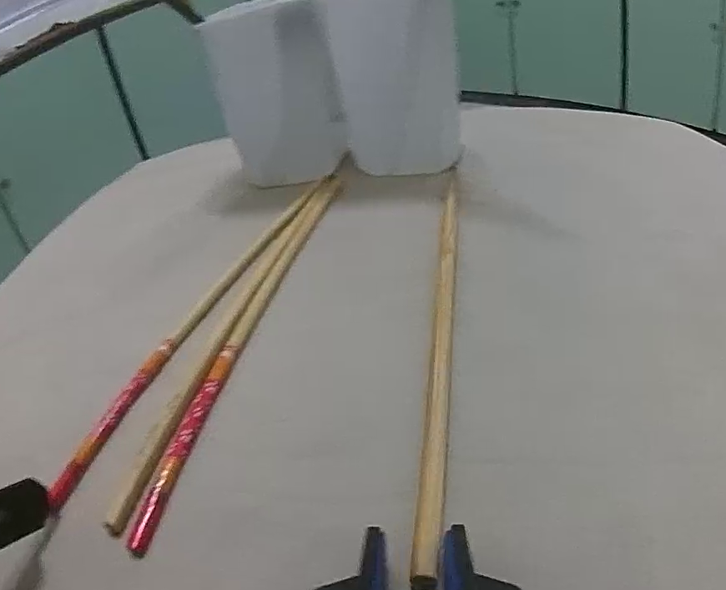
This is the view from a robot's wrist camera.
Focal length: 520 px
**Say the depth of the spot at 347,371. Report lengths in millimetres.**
180 mm or so.

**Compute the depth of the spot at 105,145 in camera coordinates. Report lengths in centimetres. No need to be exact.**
About 129 cm from the camera.

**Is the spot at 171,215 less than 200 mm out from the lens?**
nope

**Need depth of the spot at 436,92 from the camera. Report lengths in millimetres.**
The depth is 274 mm.

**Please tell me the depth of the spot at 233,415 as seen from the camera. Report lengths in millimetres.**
That's 174 mm.

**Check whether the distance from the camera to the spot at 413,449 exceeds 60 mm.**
yep

